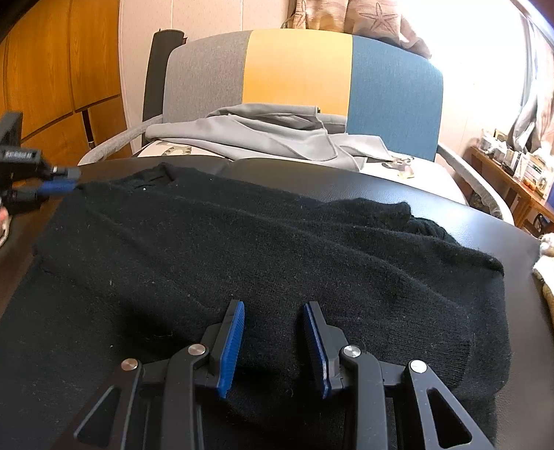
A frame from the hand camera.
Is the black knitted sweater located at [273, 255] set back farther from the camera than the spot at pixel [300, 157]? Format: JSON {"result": false}
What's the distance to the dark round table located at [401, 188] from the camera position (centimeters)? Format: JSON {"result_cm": 28.8}
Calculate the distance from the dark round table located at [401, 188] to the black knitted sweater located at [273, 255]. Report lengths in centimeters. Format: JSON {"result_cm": 24.8}
